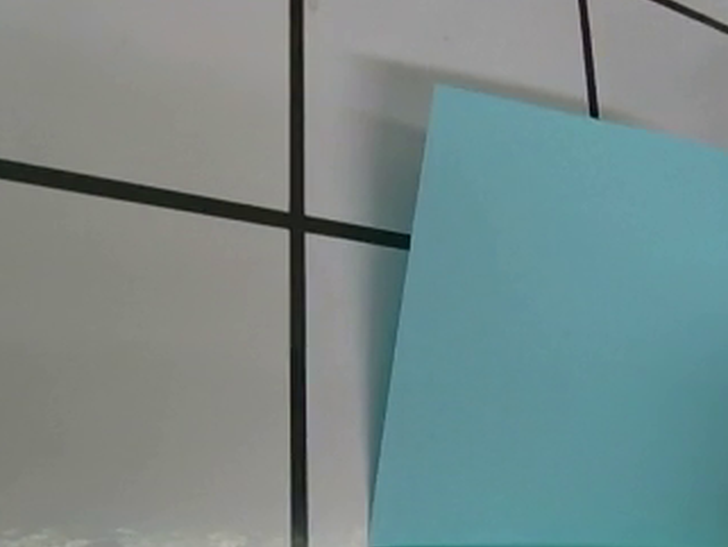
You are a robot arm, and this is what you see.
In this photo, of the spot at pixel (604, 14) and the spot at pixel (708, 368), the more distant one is the spot at pixel (604, 14).
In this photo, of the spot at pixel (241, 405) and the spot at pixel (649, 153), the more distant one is the spot at pixel (649, 153).
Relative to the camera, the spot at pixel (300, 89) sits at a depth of 20.4 centimetres.
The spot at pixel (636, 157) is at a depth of 22.2 centimetres.
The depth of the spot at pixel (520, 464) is 20.4 centimetres.
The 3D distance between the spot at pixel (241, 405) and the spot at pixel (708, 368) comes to 12.3 centimetres.
